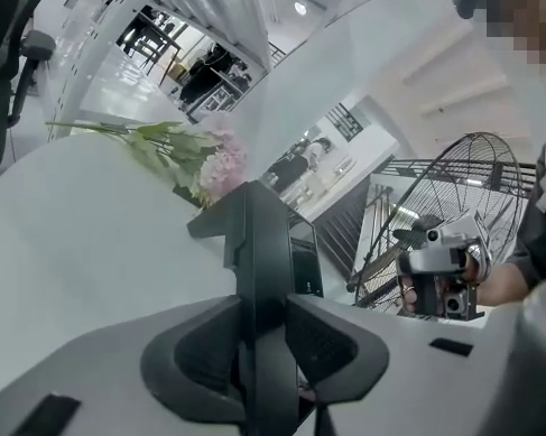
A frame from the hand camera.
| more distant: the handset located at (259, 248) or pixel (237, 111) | Pixel (237, 111). |
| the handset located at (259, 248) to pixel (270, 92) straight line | 0.572 m. |
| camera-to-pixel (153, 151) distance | 0.162 m. |
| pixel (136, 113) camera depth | 0.338 m. |
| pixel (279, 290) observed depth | 0.114 m. |
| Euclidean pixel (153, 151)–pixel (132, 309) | 0.167 m. |
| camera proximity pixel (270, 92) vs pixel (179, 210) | Pixel (179, 210). |
